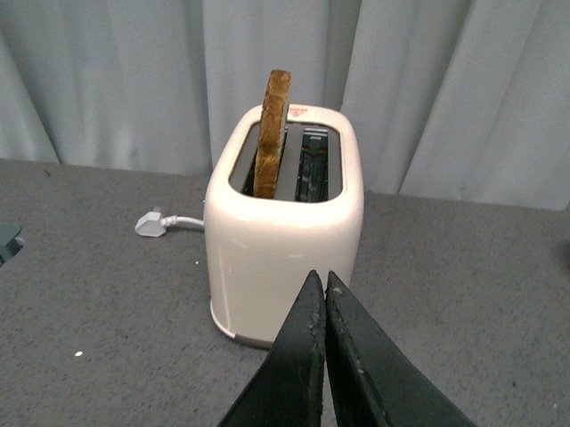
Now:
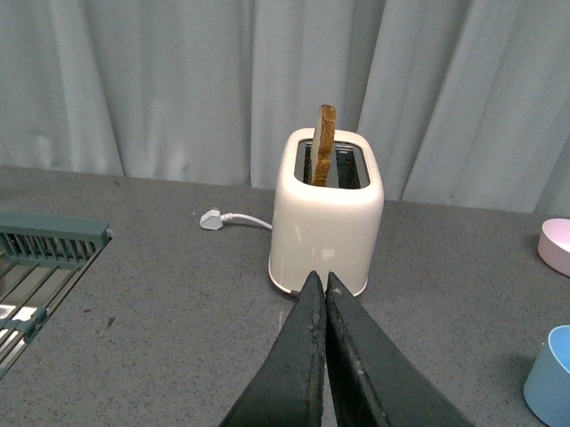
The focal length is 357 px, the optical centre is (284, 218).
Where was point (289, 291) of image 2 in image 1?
[232, 335]
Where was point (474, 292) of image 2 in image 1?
[489, 329]
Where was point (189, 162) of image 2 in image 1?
[136, 146]
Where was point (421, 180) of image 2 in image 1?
[424, 169]
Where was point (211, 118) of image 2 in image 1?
[156, 91]
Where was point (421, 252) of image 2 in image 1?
[421, 267]
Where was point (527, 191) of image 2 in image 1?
[559, 184]
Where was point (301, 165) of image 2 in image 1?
[247, 162]
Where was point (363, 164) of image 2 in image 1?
[338, 158]
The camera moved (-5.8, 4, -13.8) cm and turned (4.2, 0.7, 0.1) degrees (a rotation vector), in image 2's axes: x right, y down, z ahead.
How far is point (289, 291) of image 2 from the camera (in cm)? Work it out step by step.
In image 1: (232, 335)
Lens distortion: small
With the camera's turn undone = (232, 335) rotated by (-4.2, -0.7, -0.1) degrees = (226, 365)
Shift in y = 365 - 291 = 74 px
Pixels from centre = 365 - 218 = 147 px
Depth = (focal length * move down - pixels from centre * move ahead) / shift = (357 * 4 - 147 * (-13.8)) / 74 = (1428 - (-2028.6)) / 74 = 3456.6 / 74 = 46.7 cm
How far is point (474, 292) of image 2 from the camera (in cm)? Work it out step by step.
In image 1: (489, 329)
Lens distortion: small
With the camera's turn undone = (489, 329) rotated by (-4.2, -0.7, -0.1) degrees = (489, 357)
Shift in y = 357 - 292 = 65 px
Pixels from centre = 357 - 218 = 139 px
Depth = (focal length * move down - pixels from centre * move ahead) / shift = (357 * 4 - 139 * (-13.8)) / 65 = (1428 - (-1918.2)) / 65 = 3346.2 / 65 = 51.5 cm
